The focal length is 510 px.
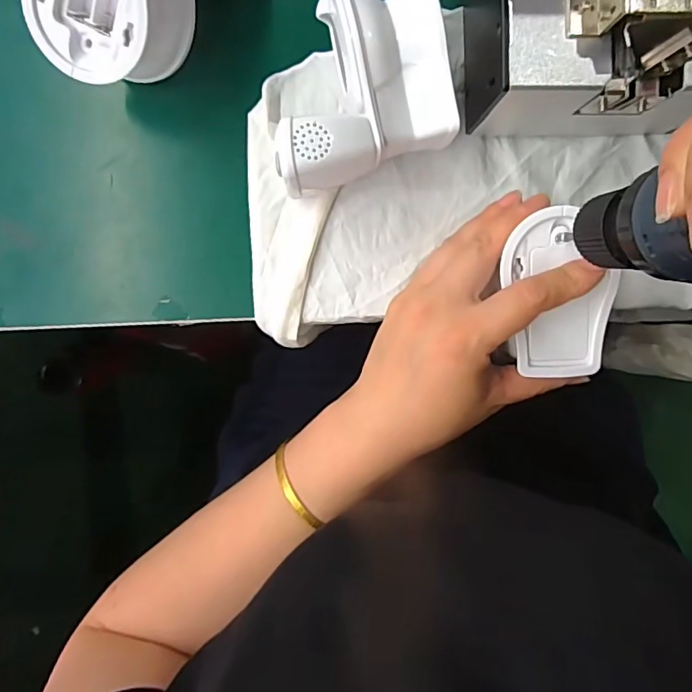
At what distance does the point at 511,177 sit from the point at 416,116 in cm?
8.2

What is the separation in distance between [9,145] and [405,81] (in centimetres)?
32.5

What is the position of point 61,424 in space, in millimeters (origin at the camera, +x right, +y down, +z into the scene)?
(-375, 99, 719)

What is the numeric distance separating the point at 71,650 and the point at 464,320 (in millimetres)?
290

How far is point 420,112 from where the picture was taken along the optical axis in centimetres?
25.5

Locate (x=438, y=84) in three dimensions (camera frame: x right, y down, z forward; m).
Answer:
(0.048, -0.135, 0.248)

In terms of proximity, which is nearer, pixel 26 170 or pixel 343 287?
pixel 343 287

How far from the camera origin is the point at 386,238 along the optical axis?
308 mm

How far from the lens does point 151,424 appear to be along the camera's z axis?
854 mm

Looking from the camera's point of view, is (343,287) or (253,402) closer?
(343,287)

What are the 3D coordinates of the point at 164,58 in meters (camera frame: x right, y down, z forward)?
(-0.100, -0.160, 0.272)

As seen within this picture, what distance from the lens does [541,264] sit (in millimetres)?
261

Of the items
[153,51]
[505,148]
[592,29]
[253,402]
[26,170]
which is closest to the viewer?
[592,29]

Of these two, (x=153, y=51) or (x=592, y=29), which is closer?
(x=592, y=29)

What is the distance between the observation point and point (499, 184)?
0.304 meters

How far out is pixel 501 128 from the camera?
0.978 feet

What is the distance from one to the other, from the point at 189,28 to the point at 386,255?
0.170m

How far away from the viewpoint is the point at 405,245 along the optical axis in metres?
0.309

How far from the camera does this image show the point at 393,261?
31.0 cm

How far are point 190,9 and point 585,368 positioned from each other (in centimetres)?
29.0

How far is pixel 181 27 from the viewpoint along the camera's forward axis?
0.267m

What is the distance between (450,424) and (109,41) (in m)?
0.260

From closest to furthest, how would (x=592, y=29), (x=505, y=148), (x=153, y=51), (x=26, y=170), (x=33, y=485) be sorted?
(x=592, y=29)
(x=153, y=51)
(x=505, y=148)
(x=26, y=170)
(x=33, y=485)
